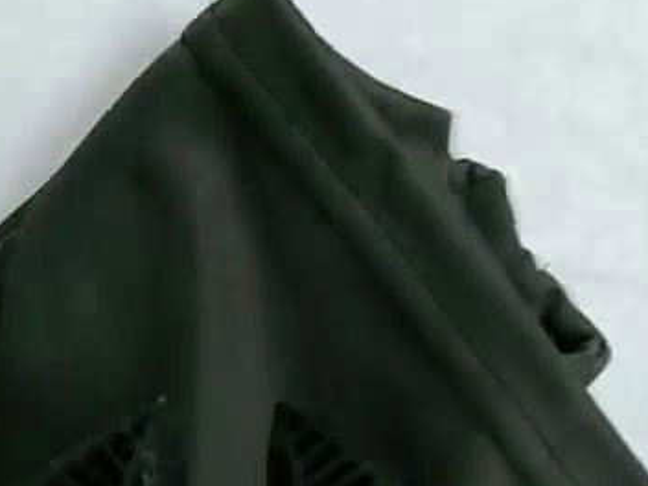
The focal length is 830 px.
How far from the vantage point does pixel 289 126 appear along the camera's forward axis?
176 millimetres

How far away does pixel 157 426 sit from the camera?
0.121 metres

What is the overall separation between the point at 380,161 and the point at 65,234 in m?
0.070

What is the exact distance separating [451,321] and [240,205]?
0.167ft

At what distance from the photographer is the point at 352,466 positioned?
112 mm

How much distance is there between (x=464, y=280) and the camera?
0.582 feet

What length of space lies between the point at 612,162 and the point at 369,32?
62 millimetres

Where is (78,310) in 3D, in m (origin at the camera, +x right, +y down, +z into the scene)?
(-0.054, 0.014, 0.177)

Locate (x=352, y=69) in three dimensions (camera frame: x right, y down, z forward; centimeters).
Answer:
(0.6, -3.9, 19.2)

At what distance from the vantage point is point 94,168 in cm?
17.9

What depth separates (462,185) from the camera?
19.3 centimetres

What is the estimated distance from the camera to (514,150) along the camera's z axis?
0.197 metres

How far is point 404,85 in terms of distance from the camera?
0.196m

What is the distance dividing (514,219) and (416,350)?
0.040 m

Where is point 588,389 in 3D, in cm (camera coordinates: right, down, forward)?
(6.0, 3.4, 19.6)

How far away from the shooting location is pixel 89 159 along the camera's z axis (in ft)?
0.588

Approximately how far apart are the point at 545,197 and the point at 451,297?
0.123ft
